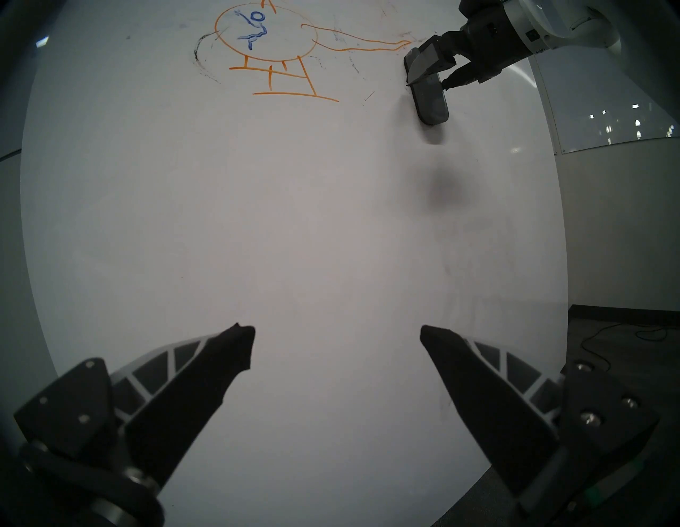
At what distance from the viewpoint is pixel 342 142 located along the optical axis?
31.0 cm

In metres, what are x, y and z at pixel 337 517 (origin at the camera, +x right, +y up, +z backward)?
(-0.001, -0.340, -0.287)

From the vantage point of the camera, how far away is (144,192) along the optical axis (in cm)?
20.4

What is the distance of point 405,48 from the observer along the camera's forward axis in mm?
378

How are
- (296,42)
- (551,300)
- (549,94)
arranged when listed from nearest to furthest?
(296,42) < (551,300) < (549,94)

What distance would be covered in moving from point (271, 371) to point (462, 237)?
1.208 ft

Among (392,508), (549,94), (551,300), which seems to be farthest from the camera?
(549,94)

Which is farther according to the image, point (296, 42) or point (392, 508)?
point (392, 508)

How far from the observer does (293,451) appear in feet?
0.868

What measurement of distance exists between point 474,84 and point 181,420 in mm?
678

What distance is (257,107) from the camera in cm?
25.7

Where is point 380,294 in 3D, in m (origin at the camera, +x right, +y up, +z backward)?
(0.056, -0.043, -0.336)

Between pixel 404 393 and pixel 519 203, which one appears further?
pixel 519 203

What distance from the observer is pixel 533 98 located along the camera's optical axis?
67.1cm

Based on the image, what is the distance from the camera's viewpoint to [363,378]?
31.7 cm

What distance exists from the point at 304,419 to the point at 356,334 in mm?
113

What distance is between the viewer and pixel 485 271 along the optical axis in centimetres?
47.1

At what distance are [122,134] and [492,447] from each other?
1.038 ft

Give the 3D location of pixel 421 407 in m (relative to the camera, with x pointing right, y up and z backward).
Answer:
(0.127, -0.221, -0.372)

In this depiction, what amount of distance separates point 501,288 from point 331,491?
18.39 inches

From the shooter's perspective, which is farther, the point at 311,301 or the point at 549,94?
the point at 549,94

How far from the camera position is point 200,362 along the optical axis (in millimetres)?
78

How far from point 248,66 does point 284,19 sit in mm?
94
